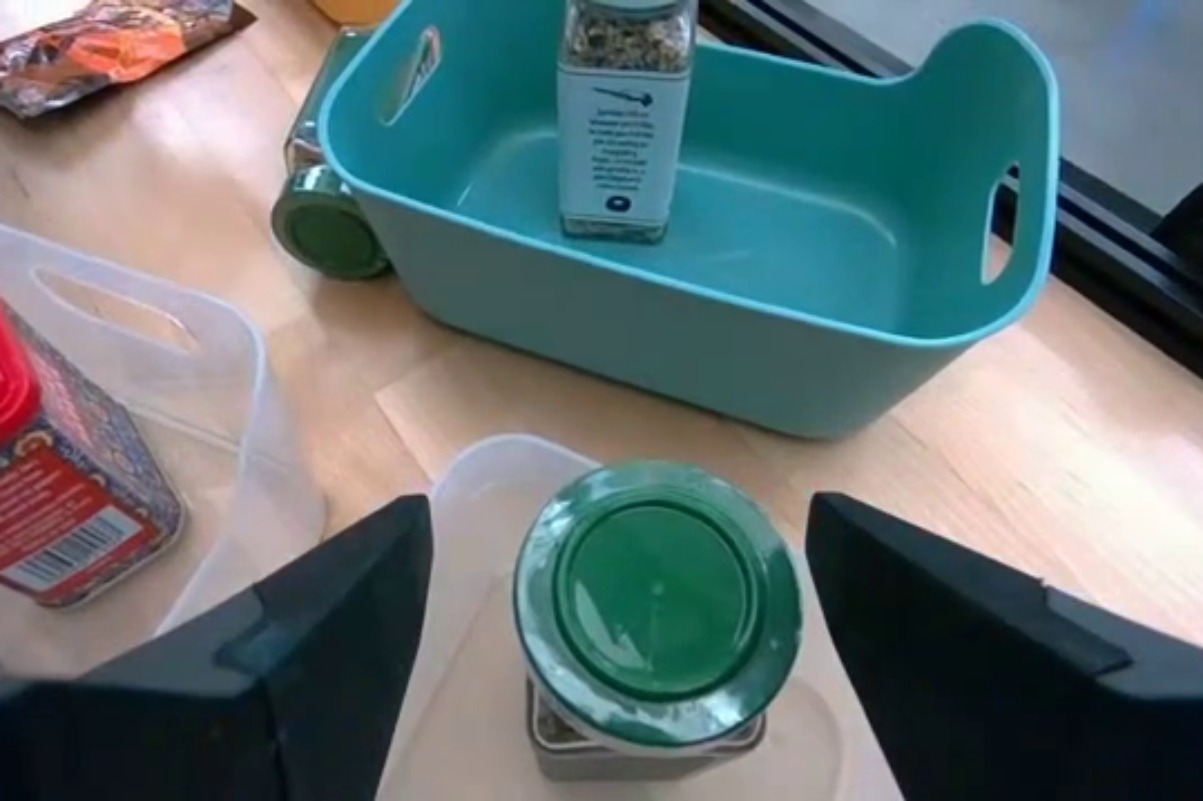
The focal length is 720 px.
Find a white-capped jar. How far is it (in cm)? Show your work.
Location: (621, 112)
Edge pixels: (560, 111), (684, 123)
Span in pixels = √((684 − 560)² + (123 − 111)²) = 125 px
Actual span ≈ 4.2 cm
Distance from the camera = focal length × actual span / span in pixels = 720 × 4.2 / 125 = 24.2 cm
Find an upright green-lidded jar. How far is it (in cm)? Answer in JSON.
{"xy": [657, 592], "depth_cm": 11.4}
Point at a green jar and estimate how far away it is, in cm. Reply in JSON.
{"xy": [335, 217], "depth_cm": 25.9}
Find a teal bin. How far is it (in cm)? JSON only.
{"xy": [913, 291], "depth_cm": 27.0}
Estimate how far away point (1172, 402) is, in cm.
25.2
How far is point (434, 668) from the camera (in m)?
0.215
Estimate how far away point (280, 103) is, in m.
0.347
